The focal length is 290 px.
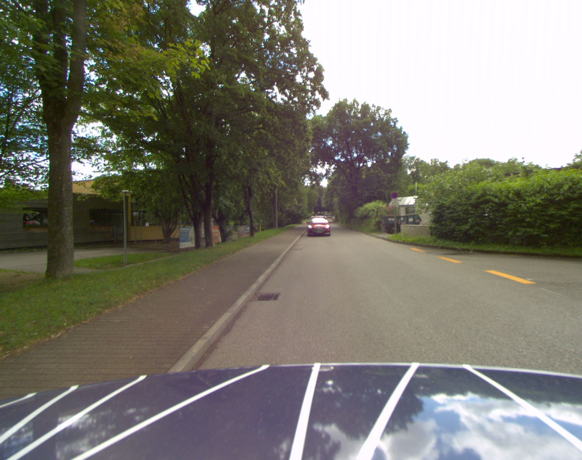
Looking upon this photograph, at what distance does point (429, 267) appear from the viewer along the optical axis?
8.74 metres

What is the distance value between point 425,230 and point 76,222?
984 inches

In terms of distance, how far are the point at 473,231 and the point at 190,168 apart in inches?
467

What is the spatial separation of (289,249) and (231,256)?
356 cm

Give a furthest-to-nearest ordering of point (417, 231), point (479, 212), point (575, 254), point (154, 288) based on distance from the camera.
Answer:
point (417, 231) → point (479, 212) → point (575, 254) → point (154, 288)

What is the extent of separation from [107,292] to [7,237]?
20.2 m

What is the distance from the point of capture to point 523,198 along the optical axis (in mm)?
10129

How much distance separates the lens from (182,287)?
7003mm

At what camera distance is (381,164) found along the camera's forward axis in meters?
41.4

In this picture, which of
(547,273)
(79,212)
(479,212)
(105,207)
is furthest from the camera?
(105,207)

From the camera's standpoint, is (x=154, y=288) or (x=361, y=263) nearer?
(x=154, y=288)

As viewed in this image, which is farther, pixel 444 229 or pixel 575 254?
pixel 444 229

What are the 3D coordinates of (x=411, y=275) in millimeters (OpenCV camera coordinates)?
(3288, 1228, 7582)

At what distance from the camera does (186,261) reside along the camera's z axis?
10506 mm

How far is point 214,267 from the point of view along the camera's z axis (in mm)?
9595

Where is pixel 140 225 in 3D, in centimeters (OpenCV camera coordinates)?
(-1340, -43, 2780)

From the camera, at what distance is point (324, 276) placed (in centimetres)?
814

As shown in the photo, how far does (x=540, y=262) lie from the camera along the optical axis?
348 inches

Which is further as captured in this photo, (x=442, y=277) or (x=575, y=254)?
(x=575, y=254)

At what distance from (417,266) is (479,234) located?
16.1 feet

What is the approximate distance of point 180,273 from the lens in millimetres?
8163

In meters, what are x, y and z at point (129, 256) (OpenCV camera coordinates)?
(-9.87, 1.61, 19.19)

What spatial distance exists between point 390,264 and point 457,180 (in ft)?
20.2
